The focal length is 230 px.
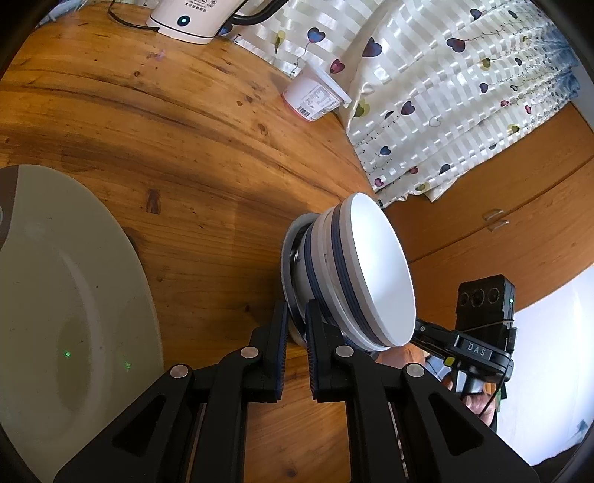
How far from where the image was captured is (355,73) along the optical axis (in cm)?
46.4

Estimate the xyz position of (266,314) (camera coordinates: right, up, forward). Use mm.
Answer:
(-21, -47, 160)

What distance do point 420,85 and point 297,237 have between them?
69.7cm

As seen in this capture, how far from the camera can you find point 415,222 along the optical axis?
0.983 meters

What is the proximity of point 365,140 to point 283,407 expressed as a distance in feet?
3.038

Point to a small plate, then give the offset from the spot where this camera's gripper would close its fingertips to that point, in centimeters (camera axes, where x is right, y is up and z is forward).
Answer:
(287, 260), offset (-0.4, 2.8, 0.4)

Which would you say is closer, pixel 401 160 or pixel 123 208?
pixel 123 208

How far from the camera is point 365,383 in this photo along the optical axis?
6.1 centimetres

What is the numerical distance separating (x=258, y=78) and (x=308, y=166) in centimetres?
22.2

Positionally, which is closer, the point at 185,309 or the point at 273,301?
the point at 185,309

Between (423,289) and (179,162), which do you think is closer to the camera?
(179,162)

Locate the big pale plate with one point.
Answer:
(67,297)

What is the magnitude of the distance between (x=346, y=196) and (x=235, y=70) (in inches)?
11.52

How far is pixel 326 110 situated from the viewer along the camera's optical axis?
370mm

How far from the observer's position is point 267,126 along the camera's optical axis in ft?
0.888

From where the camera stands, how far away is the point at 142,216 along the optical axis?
0.118 meters

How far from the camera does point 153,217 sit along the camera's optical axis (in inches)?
4.89

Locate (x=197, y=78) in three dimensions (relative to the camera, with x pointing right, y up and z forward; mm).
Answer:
(-123, 214, 207)

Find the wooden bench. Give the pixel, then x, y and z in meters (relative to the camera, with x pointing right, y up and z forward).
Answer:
(167, 130), at (-0.109, 0.101, 0.153)

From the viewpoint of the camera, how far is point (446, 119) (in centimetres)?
64.9
